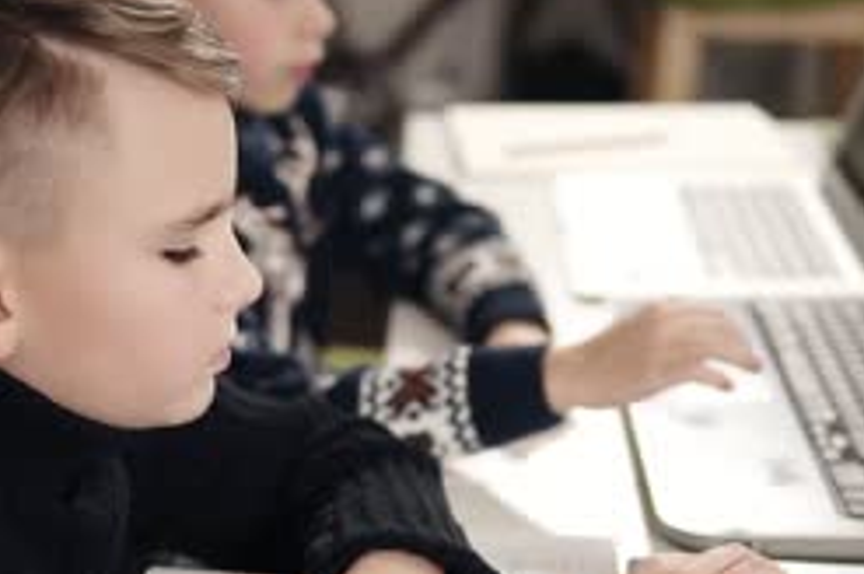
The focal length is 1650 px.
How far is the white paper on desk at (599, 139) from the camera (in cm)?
176.8
